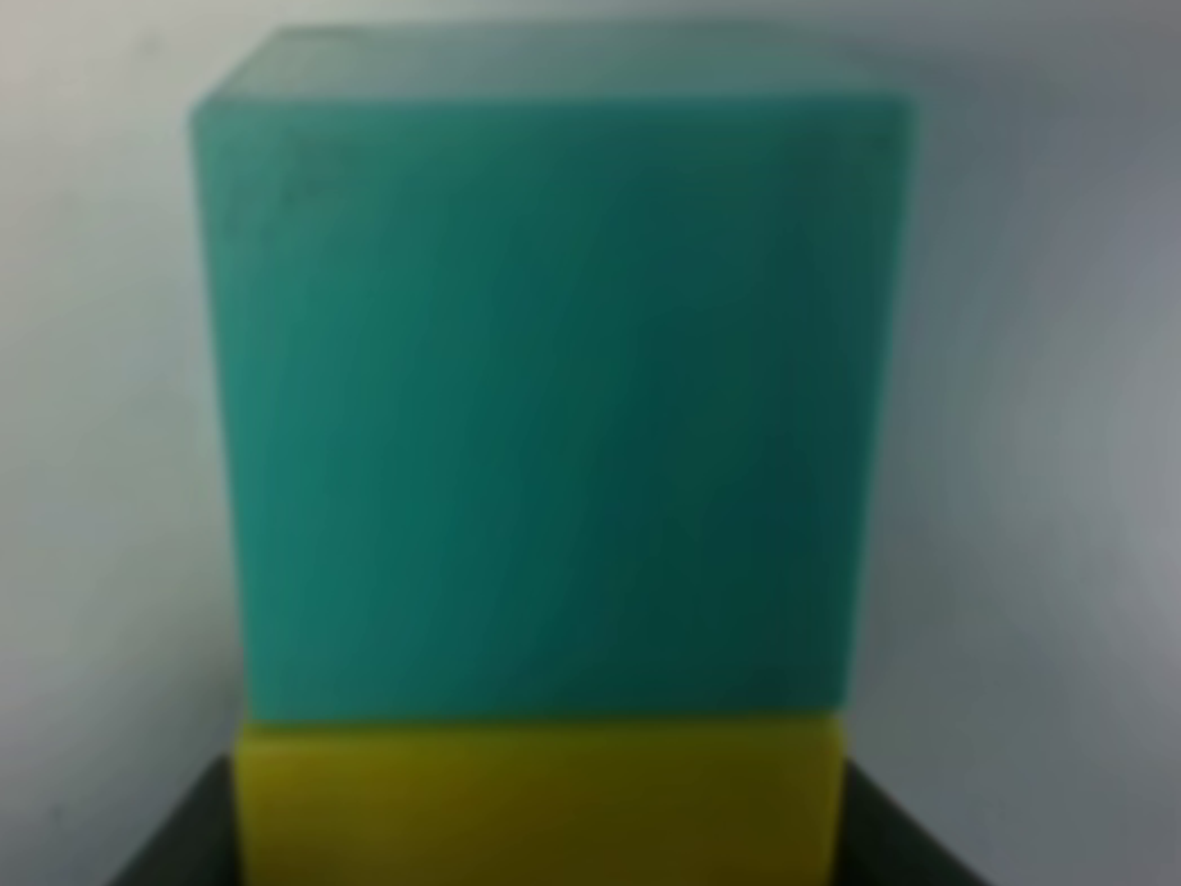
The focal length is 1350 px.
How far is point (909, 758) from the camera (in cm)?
13.8
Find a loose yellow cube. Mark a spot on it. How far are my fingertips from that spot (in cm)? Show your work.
Where the fingertips would meet: at (507, 824), depth ≈ 12.0 cm
Loose yellow cube: at (539, 851), depth ≈ 10.2 cm
Forward = object depth − fingertip depth = 10.2 − 12.0 = -1.8 cm
Right of the fingertips ≈ 0.2 cm
Down from the fingertips ≈ -0.3 cm
Total distance = √(forward² + right² + down²) = √((-1.8)² + 0.2² + (-0.3)²) = 1.8 cm
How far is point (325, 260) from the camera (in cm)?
8.3
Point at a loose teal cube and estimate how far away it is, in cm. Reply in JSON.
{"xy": [551, 377], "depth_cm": 8.7}
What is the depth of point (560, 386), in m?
0.087
